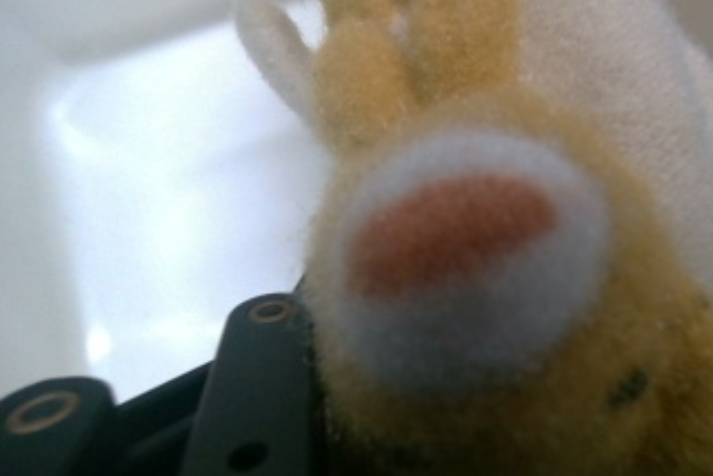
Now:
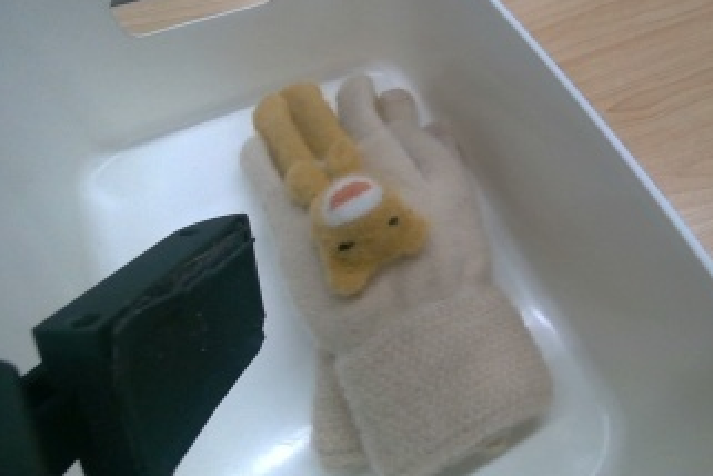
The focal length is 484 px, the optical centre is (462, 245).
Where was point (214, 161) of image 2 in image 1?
[231, 96]
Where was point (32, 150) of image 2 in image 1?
out of view
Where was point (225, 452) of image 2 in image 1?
out of view
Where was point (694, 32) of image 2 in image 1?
out of view
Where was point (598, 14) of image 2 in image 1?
out of view
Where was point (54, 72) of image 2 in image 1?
out of view
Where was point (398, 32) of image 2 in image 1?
out of view
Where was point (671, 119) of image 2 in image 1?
out of view
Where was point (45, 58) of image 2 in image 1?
out of view
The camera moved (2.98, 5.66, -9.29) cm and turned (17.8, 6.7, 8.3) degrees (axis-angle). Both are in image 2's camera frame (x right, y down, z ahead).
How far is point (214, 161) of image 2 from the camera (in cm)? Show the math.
In image 1: (231, 96)
Lens distortion: small
With the camera's turn undone = (231, 96) rotated by (-17.8, -6.7, -8.3) degrees = (158, 286)
Disparity in y = 286 - 161 = 125 px
Pixels from centre = 286 - 245 = 41 px
Depth = (focal length * move down - pixels from centre * move ahead) / disparity = (484 * 5.66 - 41 * (-9.29)) / 125 = (2739.44 - (-380.89)) / 125 = 3120.33 / 125 = 25.0 cm
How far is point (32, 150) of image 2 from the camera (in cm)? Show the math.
In image 1: out of view, so can't triangulate
Depth by eye ≈ 21.0 cm
